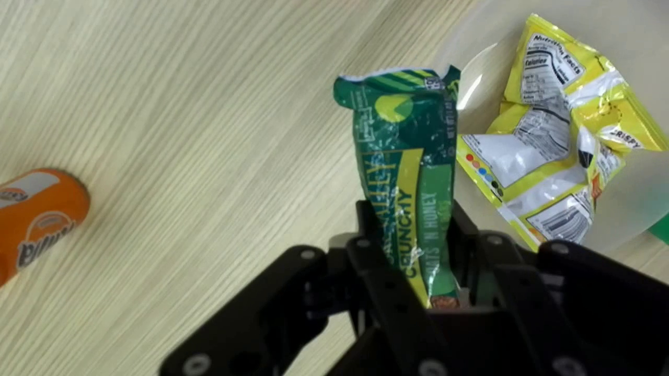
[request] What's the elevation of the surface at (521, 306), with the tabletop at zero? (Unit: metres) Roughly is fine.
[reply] ~0.24 metres.
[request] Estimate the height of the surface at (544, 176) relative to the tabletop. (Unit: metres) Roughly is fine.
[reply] ~0.09 metres.
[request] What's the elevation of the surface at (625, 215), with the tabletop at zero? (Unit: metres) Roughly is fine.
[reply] ~0.07 metres.
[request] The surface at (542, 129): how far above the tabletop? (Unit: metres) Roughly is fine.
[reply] ~0.05 metres.
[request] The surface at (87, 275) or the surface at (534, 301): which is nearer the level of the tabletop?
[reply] The surface at (87, 275).
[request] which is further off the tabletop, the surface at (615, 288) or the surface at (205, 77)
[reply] The surface at (615, 288).
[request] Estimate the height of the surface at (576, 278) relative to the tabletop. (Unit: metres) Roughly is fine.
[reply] ~0.22 metres.
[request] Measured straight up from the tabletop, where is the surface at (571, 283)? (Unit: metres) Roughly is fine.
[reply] ~0.22 metres.
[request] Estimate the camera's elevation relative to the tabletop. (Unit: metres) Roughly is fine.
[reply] ~0.31 metres.
